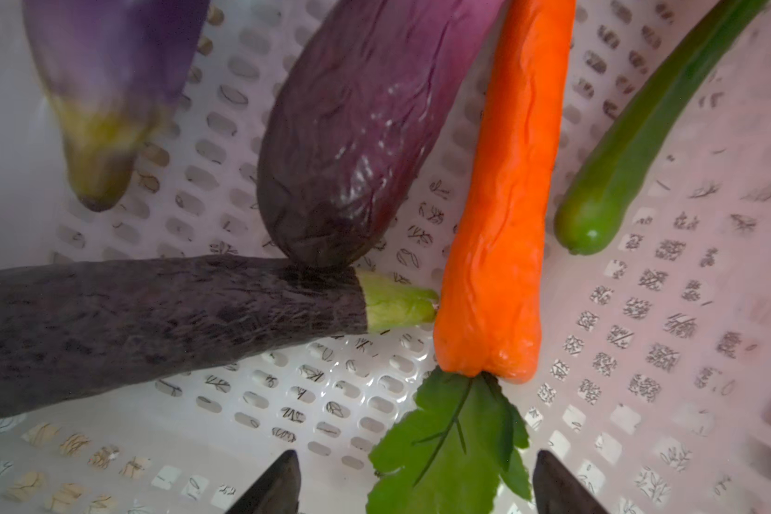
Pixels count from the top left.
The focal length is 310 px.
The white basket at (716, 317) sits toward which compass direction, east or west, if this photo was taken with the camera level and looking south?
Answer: west
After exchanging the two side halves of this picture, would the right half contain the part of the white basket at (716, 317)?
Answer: no
